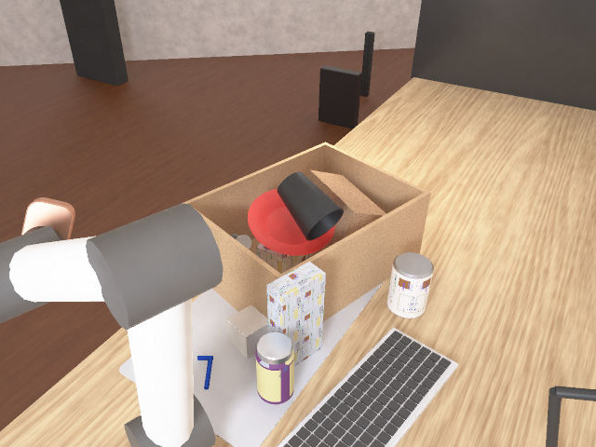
1. How far is the can at x=410, y=285 from where the picture was taken? Reply in plain English.
The camera's distance to the can at x=410, y=285 comes out to 98.4 cm.
2. Which is nearer to us in this shot, pixel x=101, y=304 or the box at x=298, y=308? Reply in plain English.
From the camera's viewpoint, the closer of pixel x=101, y=304 and the box at x=298, y=308 is the box at x=298, y=308.
3. Report the depth value at the cube at x=247, y=330. Reply in plain English.
In this image, the depth of the cube at x=247, y=330 is roughly 92.2 cm.
4. i need the depth for pixel x=360, y=193
Reply in plain English.
Pixel x=360, y=193 lies at roughly 115.6 cm from the camera.
5. Which one is more in the foreground, the cup at x=308, y=206 or pixel x=540, y=91? Reply in plain English.
Depth-wise, of the cup at x=308, y=206 and pixel x=540, y=91, the nearer is the cup at x=308, y=206.
